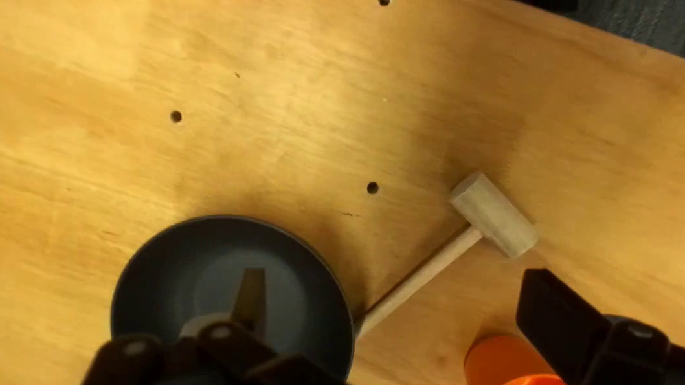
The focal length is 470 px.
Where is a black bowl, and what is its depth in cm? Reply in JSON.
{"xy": [292, 307], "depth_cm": 38.8}
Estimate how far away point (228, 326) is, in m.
0.12
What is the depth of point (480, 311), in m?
0.37
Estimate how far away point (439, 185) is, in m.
0.36
